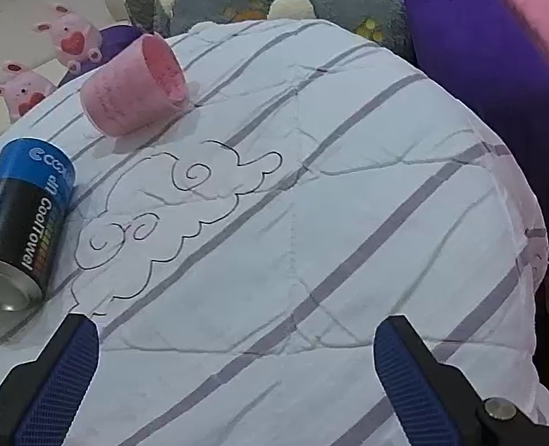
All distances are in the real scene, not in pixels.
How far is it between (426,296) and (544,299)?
0.562 metres

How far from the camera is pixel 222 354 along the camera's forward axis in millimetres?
189

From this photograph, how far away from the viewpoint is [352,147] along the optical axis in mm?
240

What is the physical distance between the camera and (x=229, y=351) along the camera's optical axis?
0.189m

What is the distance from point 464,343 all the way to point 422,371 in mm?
81

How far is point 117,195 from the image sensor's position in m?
0.291

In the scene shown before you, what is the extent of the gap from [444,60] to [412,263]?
436 mm

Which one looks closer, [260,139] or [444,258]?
[444,258]

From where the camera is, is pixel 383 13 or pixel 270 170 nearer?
pixel 270 170

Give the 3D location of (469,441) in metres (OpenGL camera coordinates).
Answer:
(0.036, -0.040, -0.069)

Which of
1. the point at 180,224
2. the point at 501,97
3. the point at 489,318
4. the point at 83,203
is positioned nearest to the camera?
the point at 489,318

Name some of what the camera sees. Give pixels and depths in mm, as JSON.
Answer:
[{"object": "quilt", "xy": [278, 291], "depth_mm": 200}]

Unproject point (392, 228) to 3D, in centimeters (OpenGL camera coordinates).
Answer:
(5.4, -0.3, -19.9)

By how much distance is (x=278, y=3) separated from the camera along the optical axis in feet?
2.500

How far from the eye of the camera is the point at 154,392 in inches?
7.38

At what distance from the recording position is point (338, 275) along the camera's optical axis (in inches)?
7.64

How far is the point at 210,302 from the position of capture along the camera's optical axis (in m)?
0.209

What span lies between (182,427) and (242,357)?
40 mm
